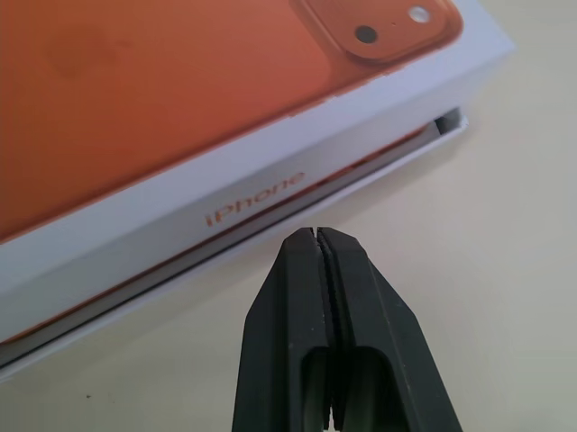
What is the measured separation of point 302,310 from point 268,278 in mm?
14

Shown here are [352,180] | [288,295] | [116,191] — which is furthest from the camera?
[352,180]

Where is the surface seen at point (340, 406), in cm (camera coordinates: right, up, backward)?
(1.0, -3.5, -6.4)

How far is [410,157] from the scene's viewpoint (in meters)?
0.14

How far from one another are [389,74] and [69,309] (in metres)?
0.12

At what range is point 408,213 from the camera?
0.14 metres

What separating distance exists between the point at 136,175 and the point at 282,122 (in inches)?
1.67

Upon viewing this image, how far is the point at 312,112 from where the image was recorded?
4.07 inches

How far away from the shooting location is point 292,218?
0.402ft

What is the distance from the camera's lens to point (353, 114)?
10.7cm

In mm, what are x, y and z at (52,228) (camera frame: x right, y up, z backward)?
(-56, -3, -85)

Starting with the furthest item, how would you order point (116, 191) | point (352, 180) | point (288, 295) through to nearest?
point (352, 180) > point (116, 191) > point (288, 295)

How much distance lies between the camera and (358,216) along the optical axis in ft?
0.43

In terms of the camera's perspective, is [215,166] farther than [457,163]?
No

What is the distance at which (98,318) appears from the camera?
0.10 meters

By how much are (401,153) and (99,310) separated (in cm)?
12.0

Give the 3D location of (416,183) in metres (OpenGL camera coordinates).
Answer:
(0.052, 0.013, -0.141)

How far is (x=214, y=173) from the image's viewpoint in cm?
9.4

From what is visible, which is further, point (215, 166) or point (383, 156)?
point (383, 156)

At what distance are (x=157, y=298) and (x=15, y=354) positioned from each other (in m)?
0.04

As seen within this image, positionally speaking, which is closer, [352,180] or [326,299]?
[326,299]

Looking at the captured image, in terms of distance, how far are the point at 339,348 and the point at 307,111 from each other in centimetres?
6.8

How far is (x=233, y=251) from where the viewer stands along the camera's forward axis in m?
0.11
